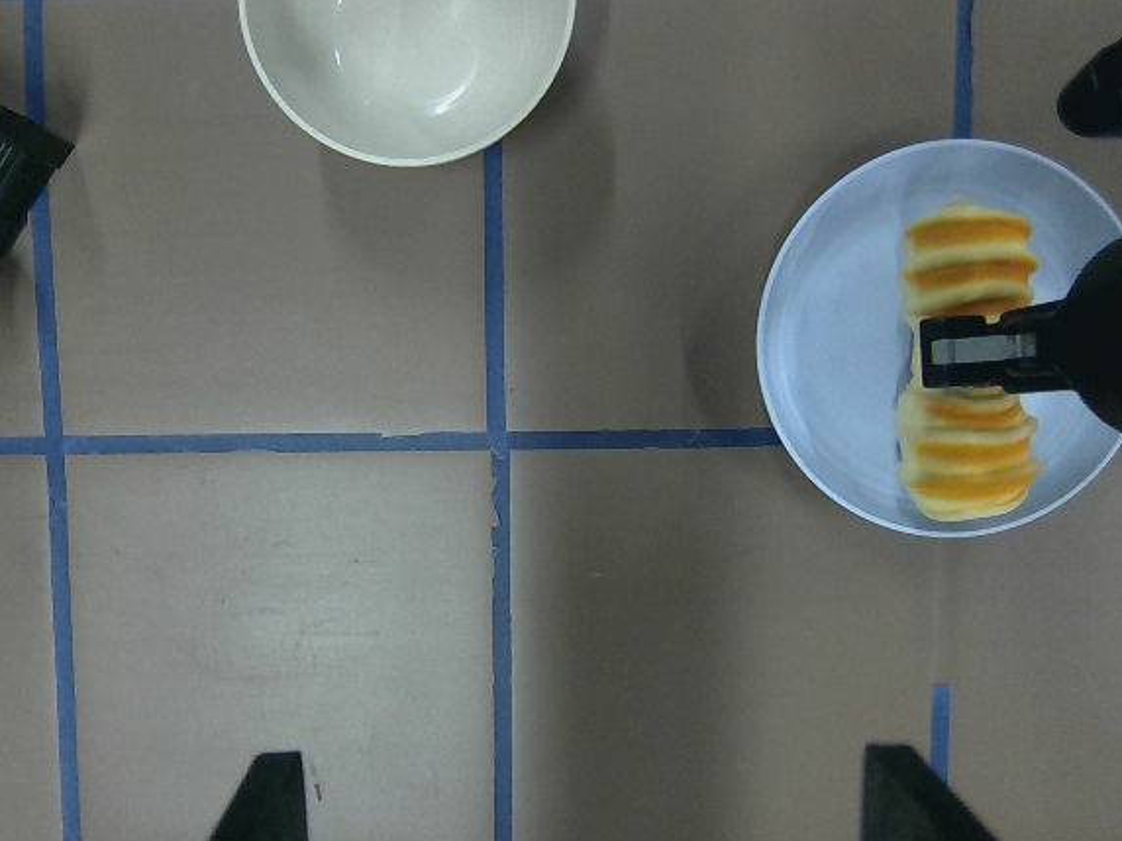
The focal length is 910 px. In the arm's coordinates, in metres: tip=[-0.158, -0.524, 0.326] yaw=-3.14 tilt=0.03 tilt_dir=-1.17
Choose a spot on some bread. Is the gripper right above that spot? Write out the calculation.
Bread: pixel (966, 455)
Where the gripper would land: (539, 500)
Offset right in the picture ≈ 0.210 m
Offset up in the picture ≈ 0.027 m
Picture right, in the arm's axes = (cos(yaw), sin(yaw)) = (cos(-3.14), sin(-3.14)) = (-1.000, -0.002)
Picture up, in the arm's axes = (-sin(yaw), cos(yaw)) = (0.002, -1.000)
Move = offset right * picture right + offset up * picture up = 0.210 * (-1.000, -0.002) + 0.027 * (0.002, -1.000) = (-0.210, -0.027) m
New position = tip + move = (-0.158, -0.524) + (-0.210, -0.027) = (-0.368, -0.551) m
Length of the move = sqrt((-0.210)^2 + (-0.027)^2) = 0.212 m
Lined up (within 0.02 m)? 0.212 >= 0.02, so no
